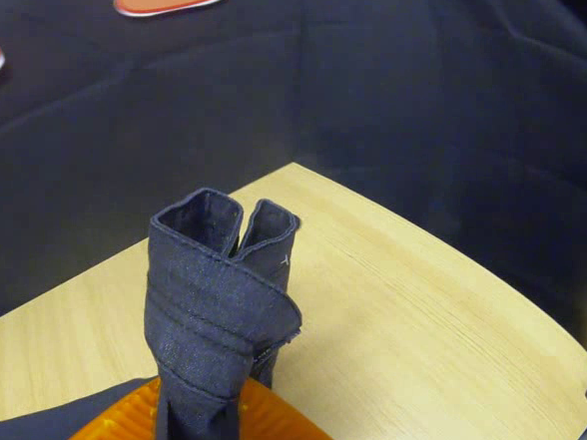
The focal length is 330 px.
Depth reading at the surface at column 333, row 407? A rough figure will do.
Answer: 279 mm
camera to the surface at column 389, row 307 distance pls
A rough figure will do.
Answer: 385 mm
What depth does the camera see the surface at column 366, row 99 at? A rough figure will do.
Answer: 619 mm
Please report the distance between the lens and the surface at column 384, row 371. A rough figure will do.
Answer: 311 mm
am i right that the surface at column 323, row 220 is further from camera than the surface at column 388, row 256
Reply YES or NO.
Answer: YES
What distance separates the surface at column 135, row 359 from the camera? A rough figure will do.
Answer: 327 mm
